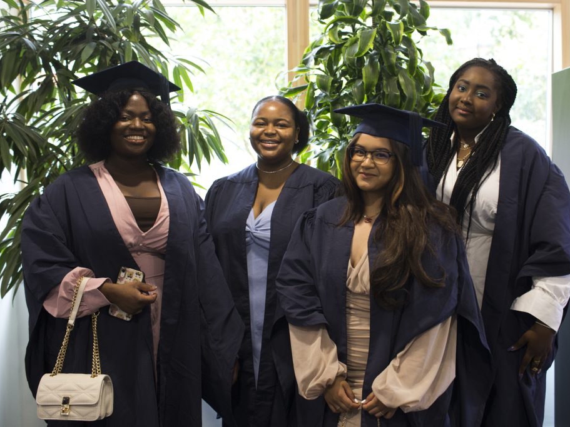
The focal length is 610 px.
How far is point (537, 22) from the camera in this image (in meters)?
3.86

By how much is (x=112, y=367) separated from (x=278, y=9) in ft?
8.37

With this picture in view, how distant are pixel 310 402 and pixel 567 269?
0.93 metres

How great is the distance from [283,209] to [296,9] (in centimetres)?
186

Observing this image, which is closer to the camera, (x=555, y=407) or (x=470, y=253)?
(x=470, y=253)

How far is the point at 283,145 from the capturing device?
236 centimetres

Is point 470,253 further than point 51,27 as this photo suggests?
No

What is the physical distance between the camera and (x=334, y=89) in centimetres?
291

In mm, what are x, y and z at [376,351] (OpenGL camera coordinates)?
(277, -416, -1825)

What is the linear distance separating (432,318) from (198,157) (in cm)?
143

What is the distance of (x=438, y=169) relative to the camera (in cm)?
220

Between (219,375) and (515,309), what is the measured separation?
1062 mm

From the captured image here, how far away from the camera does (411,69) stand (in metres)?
2.75

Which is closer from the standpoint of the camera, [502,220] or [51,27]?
[502,220]

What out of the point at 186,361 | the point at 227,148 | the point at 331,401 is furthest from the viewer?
the point at 227,148

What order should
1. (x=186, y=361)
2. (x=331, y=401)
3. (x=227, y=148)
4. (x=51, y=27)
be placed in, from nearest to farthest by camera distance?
(x=331, y=401) → (x=186, y=361) → (x=51, y=27) → (x=227, y=148)

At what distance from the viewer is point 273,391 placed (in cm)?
225

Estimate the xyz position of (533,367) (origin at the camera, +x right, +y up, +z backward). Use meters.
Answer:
(0.84, -0.52, -2.04)

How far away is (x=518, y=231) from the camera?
2045mm

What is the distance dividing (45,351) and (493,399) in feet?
4.98

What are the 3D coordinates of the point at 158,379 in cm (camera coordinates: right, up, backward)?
(-44, -58, -215)

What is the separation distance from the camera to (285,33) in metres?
3.75

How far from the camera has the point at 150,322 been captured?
2092mm
